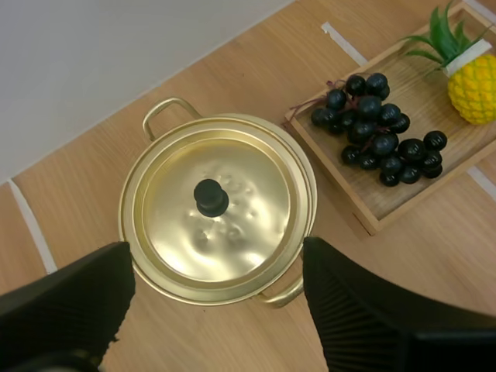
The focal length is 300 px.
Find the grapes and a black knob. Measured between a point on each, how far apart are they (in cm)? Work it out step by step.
Grapes: pixel (379, 127), depth: about 30.1 cm
Black knob: pixel (210, 197), depth: about 24.2 cm
Difference in the image plane: about 17.4 cm
Depth difference = 30.1 - 24.2 = 5.9 cm
Total distance = sqrt(difference in the image plane^2 + depth difference^2) = sqrt(17.4^2 + 5.9^2) = 18.4 cm
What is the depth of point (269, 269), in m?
0.25
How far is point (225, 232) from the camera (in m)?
0.26
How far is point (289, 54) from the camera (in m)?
0.39
